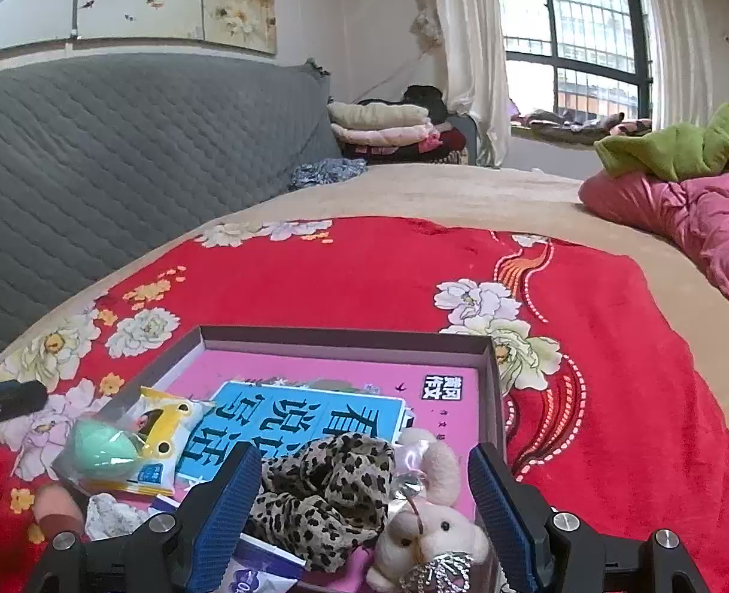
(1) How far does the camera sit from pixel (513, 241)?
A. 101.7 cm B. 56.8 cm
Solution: B.
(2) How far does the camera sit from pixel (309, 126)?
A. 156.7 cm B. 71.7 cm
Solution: A.
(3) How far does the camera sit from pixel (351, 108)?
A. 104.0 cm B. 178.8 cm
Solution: B.
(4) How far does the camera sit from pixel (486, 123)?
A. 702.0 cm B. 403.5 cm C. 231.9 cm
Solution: C.
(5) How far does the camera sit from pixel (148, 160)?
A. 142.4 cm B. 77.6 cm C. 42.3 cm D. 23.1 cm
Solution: B.
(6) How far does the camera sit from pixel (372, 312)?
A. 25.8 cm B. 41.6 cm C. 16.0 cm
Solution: B.
